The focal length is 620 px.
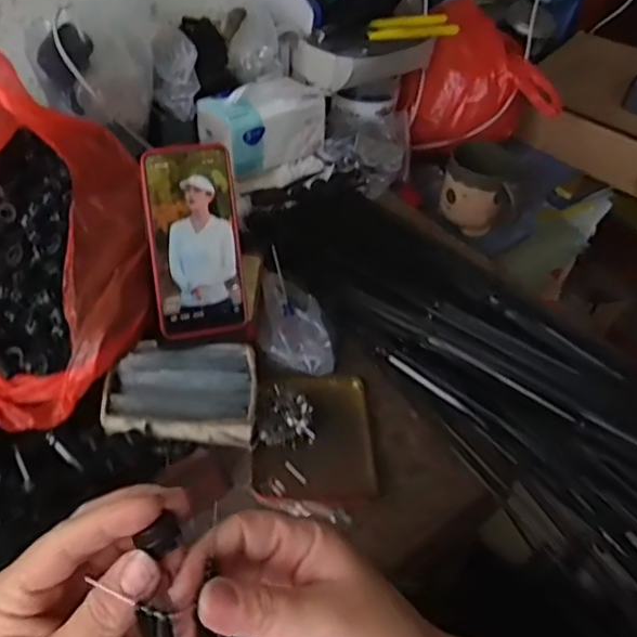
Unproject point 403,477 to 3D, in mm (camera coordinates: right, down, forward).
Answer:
(66, 127, 554)

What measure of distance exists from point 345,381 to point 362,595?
12.90 inches

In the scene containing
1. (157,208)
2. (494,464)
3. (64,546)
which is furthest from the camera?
(494,464)

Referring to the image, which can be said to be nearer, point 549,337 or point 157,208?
point 157,208

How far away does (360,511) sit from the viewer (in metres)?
0.529

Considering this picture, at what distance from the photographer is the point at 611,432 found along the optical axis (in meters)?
0.530

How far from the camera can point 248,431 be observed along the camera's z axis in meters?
0.535

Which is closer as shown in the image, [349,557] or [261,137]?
[349,557]

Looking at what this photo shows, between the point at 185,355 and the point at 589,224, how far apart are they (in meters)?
0.940

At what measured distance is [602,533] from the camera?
1.742 ft

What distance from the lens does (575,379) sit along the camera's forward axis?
0.544 m

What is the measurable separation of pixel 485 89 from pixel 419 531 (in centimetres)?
62.4

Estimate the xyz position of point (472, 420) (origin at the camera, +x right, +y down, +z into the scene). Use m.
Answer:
(0.129, 0.083, 0.575)

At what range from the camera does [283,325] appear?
599 millimetres

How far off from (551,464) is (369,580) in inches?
11.82

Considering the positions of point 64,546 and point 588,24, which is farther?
point 588,24

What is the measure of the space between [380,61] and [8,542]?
72.1 centimetres

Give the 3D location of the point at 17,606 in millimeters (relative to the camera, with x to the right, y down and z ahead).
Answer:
(-123, 115, 257)

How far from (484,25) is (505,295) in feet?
1.437

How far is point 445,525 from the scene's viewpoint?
1.765 feet

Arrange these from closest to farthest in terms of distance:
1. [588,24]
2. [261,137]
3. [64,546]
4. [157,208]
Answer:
[64,546] < [157,208] < [261,137] < [588,24]

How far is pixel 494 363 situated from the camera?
56.1 cm

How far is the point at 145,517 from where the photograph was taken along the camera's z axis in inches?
10.46
